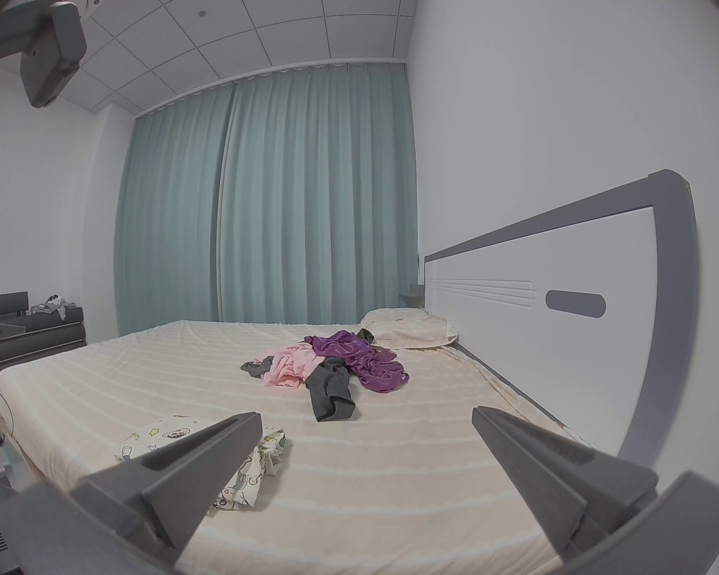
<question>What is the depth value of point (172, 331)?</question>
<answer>1.26 meters.</answer>
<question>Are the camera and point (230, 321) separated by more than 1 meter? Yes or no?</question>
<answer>Yes.</answer>
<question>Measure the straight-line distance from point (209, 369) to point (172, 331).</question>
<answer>0.87 meters.</answer>
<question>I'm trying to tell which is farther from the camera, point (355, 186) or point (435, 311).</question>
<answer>Point (355, 186).</answer>
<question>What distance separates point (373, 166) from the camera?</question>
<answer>1.88 meters.</answer>
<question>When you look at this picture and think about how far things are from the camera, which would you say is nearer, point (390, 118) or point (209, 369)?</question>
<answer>Point (209, 369).</answer>
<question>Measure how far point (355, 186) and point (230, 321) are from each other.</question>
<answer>1.60 meters.</answer>
